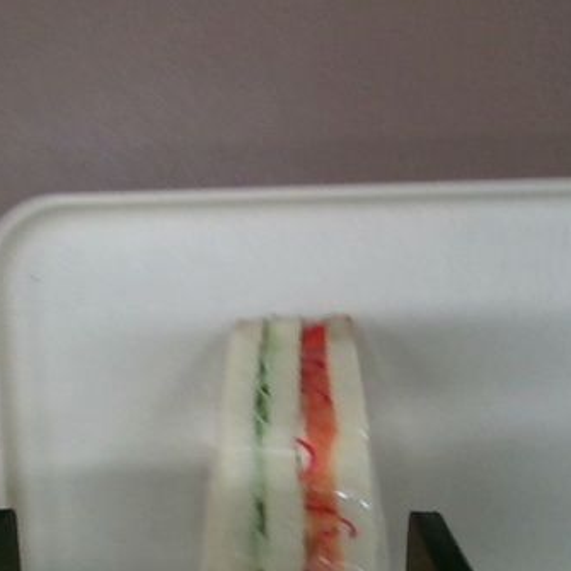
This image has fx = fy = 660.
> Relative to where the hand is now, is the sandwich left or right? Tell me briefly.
Confirmed: right.
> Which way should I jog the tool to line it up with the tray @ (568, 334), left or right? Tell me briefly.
Confirmed: right.
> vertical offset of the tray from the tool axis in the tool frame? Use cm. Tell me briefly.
About 2.4cm up.
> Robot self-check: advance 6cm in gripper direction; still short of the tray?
yes
